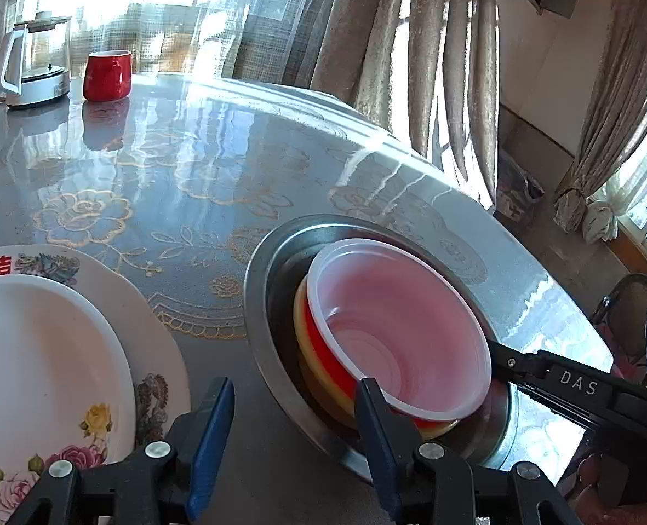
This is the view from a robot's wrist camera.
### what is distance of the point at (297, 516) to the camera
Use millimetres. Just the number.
125

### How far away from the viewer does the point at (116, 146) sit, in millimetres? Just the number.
322

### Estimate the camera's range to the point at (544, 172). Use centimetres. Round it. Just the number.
179

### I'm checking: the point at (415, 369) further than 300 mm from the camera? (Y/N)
N.

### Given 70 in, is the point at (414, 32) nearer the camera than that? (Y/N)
Y.

